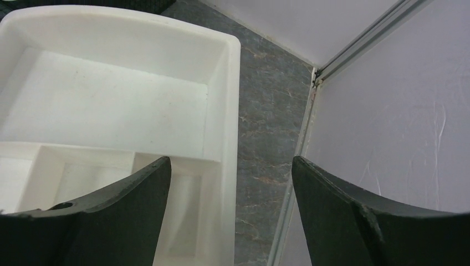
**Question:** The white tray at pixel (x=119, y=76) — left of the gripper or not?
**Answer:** Yes

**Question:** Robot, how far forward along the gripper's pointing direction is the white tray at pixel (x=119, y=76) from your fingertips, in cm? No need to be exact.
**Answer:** 8

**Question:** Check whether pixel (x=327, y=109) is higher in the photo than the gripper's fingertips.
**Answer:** Yes

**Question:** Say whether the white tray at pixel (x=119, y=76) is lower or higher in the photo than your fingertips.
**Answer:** Higher

